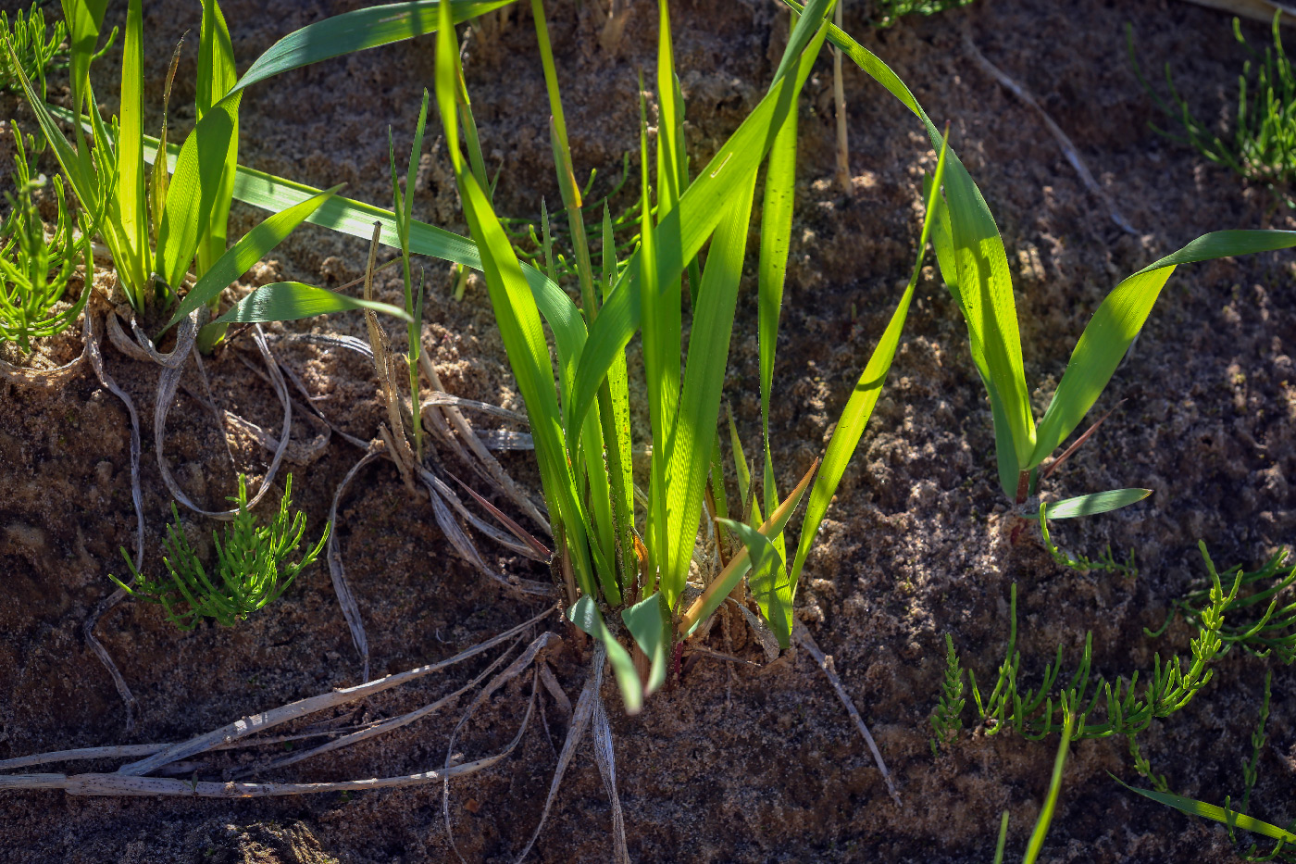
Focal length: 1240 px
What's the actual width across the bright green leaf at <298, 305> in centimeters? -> approx. 1.0 centimetres
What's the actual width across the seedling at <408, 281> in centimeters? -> approx. 0.6 centimetres
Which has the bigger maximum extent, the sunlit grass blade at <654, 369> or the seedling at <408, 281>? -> the sunlit grass blade
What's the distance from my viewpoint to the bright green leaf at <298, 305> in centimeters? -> approx. 32.5 centimetres
